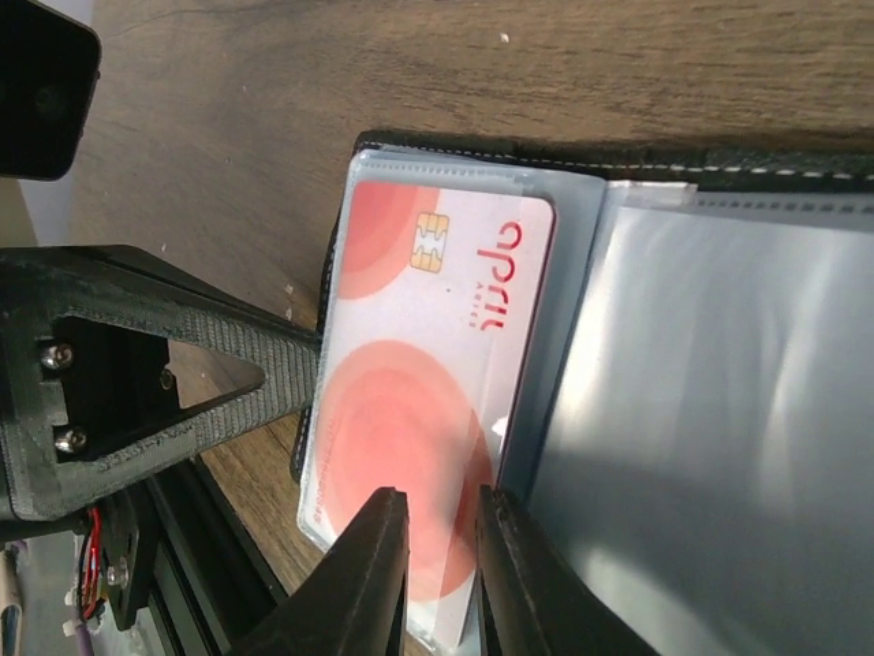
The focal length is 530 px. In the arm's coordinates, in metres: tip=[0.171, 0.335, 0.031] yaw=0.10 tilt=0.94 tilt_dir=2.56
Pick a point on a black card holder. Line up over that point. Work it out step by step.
Black card holder: pixel (724, 167)
Spot straight below the gripper: (463, 515)
Error right in the picture: about 0.044 m
Error up in the picture: about 0.057 m
Picture right, in the arm's axes = (cos(yaw), sin(yaw)) = (cos(0.10), sin(0.10)) = (0.995, 0.100)
Picture up, in the arm's axes = (-sin(yaw), cos(yaw)) = (-0.100, 0.995)
Move = error right * picture right + error up * picture up = 0.044 * (0.995, 0.100) + 0.057 * (-0.100, 0.995) = (0.038, 0.061) m
Target = tip + move = (0.171, 0.335) + (0.038, 0.061) = (0.209, 0.396) m
Length of the move = sqrt(0.038^2 + 0.061^2) = 0.072 m
Lined up already (within 0.02 m)? 0.072 >= 0.02, so no
